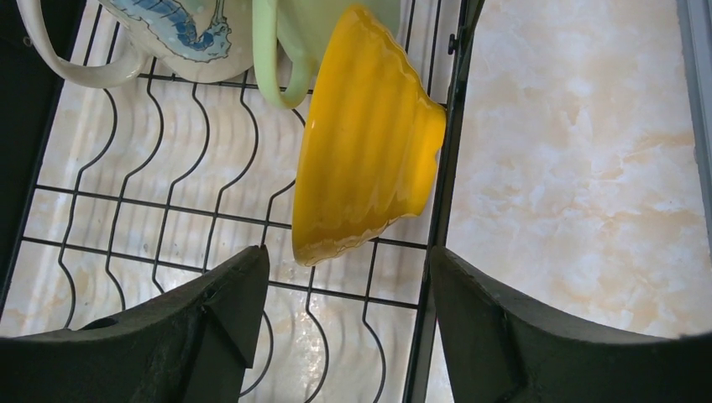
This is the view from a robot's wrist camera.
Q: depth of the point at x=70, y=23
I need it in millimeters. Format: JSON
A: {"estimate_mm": 259}
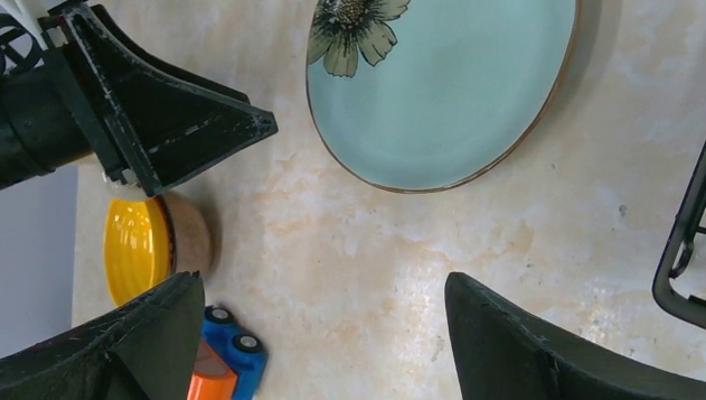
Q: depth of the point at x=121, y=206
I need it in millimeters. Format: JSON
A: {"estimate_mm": 473}
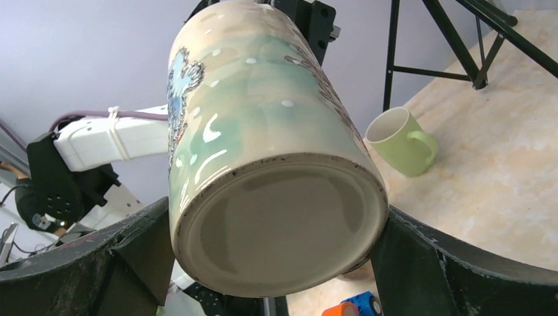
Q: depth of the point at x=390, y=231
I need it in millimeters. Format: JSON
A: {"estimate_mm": 114}
